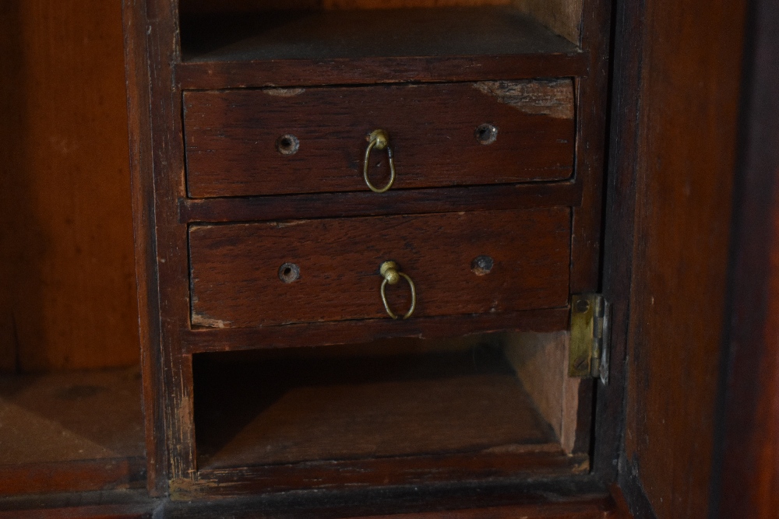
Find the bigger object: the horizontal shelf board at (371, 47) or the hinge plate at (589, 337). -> That's the horizontal shelf board.
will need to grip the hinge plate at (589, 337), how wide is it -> Probably around 2.0 cm.
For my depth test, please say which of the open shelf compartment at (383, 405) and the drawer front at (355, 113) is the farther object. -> The open shelf compartment is further away.
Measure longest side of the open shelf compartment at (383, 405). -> That's around 21.8 cm.
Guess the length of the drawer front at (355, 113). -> I'd say 19.3 cm.
